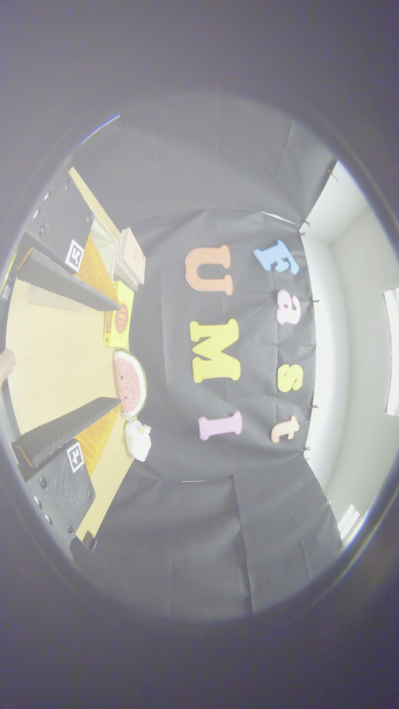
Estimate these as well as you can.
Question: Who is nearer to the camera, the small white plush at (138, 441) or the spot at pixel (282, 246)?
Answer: The small white plush at (138, 441).

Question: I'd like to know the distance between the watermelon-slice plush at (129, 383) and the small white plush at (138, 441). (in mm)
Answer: 270 millimetres.

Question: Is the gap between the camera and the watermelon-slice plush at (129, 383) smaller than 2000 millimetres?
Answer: Yes.

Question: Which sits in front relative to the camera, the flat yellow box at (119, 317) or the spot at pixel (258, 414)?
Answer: The flat yellow box at (119, 317).

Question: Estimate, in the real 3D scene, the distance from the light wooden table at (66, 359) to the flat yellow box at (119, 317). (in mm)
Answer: 340 millimetres.

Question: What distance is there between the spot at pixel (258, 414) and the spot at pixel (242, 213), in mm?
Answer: 1490 millimetres.

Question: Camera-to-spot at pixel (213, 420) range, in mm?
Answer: 1068 millimetres.

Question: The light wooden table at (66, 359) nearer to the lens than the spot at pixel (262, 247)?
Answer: Yes.

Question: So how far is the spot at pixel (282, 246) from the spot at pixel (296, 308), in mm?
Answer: 542 millimetres.

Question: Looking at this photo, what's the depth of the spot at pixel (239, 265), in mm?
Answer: 1044 millimetres.

